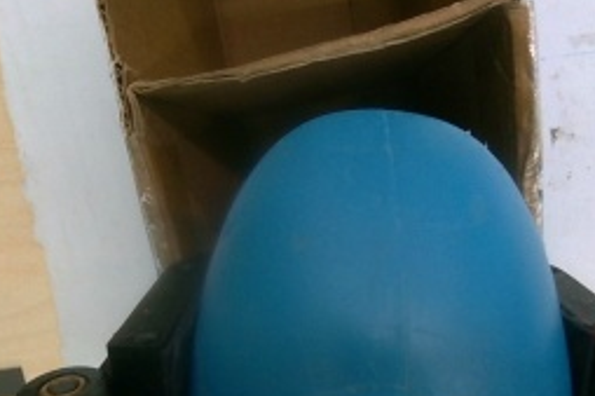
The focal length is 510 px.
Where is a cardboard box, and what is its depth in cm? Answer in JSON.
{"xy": [432, 38], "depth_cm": 13.4}
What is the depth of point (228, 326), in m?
0.07
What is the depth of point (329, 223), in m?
0.07
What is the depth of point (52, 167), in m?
0.31
